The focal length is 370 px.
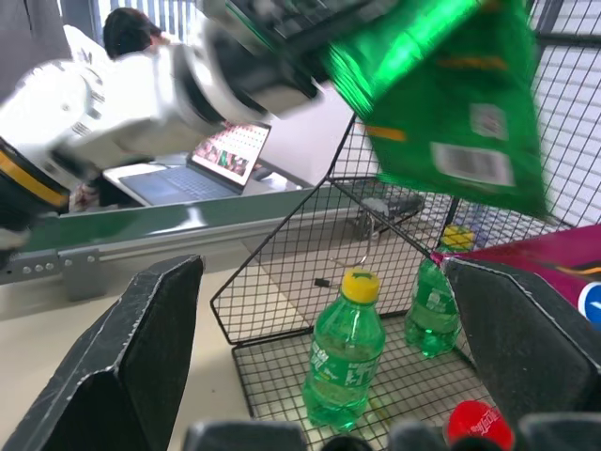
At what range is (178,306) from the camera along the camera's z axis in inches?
3.21

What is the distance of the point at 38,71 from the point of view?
0.712 ft

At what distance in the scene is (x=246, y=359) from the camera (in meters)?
0.410

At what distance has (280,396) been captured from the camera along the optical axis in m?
0.377

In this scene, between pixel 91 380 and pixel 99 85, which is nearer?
pixel 91 380

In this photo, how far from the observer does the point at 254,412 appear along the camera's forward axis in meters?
0.354

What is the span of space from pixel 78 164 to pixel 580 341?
24.9cm

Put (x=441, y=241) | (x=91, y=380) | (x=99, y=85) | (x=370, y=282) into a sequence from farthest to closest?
(x=441, y=241) > (x=370, y=282) > (x=99, y=85) > (x=91, y=380)

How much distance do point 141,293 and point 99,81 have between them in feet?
0.637

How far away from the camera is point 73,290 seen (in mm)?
449

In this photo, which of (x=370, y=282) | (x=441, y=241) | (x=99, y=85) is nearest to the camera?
(x=99, y=85)

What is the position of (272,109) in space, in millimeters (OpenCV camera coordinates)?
(-13, -66, 209)

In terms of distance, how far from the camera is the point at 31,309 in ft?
1.417

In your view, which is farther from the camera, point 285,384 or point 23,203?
point 285,384

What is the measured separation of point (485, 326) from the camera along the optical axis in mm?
84

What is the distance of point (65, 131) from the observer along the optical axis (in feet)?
0.684

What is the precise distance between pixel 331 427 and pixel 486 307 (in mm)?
317

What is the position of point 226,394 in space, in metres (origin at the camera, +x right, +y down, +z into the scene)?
(-0.070, 0.169, 0.369)

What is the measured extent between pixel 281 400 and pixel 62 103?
0.317m

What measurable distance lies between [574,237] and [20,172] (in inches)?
11.97

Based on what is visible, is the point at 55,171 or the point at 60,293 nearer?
the point at 55,171

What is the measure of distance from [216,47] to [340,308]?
0.710 ft

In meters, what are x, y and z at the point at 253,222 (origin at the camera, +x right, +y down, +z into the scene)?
(-0.067, -0.006, 0.575)
